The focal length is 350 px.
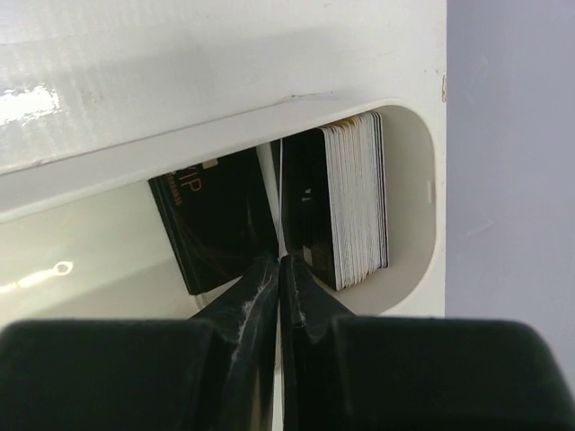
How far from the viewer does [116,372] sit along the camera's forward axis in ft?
0.098

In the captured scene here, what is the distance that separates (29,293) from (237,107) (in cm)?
14.0

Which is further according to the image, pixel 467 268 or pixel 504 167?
pixel 467 268

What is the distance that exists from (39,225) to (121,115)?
0.212 feet

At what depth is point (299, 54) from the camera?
0.201 metres

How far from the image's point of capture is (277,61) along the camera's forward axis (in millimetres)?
197

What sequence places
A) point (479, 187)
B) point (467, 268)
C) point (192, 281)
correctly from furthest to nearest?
1. point (467, 268)
2. point (479, 187)
3. point (192, 281)

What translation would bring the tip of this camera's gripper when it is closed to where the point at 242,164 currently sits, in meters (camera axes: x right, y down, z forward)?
(-0.020, -0.044, 0.035)

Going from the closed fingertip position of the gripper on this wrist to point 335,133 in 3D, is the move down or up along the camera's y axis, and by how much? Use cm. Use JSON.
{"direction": "up", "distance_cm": 5.4}

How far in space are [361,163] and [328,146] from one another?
0.74 inches

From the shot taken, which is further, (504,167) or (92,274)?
(504,167)

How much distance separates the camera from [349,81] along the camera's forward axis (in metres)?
0.222

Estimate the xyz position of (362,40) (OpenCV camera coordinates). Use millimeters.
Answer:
(48, -107, 219)

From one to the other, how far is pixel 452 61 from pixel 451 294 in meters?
0.217

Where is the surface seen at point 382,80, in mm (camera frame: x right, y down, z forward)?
(65, -88, 234)

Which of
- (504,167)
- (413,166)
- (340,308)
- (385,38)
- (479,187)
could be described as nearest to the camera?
(340,308)

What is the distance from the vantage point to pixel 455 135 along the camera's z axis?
28.7 cm

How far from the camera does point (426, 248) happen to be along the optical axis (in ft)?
0.578

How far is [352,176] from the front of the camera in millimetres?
165

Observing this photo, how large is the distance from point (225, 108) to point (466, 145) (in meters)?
0.207

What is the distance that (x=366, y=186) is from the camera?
16.8 centimetres

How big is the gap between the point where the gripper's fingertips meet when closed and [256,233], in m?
0.051

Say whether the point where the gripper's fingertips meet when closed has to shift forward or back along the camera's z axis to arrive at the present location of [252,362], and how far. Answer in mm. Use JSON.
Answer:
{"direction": "back", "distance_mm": 100}

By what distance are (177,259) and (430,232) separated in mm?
134

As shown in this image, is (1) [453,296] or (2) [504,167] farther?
(1) [453,296]

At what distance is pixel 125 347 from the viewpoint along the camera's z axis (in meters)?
0.031

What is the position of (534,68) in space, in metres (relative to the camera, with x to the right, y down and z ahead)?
(0.165, -0.096, 0.231)
